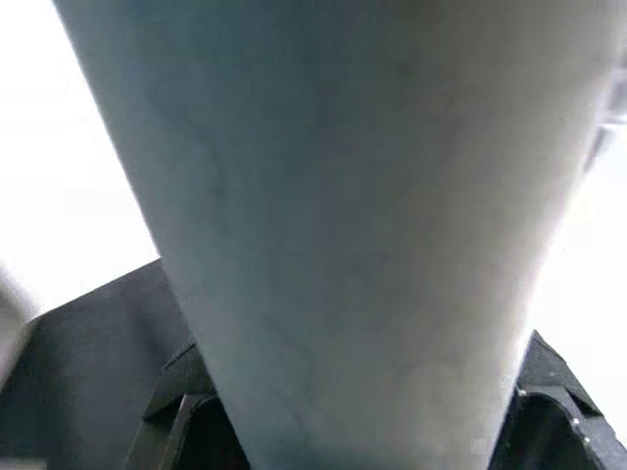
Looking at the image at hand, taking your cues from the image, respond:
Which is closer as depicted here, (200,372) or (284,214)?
(284,214)

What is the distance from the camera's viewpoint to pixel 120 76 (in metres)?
0.046

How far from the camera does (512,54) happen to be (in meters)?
0.041

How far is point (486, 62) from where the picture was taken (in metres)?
0.041

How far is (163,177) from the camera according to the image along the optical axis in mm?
49

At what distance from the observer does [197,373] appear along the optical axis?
0.219 ft

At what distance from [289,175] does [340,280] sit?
0.046ft

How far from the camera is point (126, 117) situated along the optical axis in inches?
1.89

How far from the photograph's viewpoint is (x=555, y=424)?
0.198ft

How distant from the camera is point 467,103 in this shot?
4.2 cm

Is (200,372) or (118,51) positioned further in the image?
(200,372)

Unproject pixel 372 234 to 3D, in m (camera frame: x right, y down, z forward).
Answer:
(0.007, 0.000, 0.046)

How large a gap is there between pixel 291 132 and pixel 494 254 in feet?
0.092

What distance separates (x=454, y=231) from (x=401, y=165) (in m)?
0.010

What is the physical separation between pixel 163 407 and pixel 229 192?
0.039m

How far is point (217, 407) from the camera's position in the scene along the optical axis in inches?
2.54

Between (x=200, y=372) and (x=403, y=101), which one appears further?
(x=200, y=372)

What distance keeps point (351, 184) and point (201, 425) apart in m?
0.046

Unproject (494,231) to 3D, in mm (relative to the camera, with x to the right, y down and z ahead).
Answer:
(21, 0, 47)

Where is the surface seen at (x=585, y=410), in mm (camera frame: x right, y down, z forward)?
(42, 28, 61)

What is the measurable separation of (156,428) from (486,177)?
0.059 metres
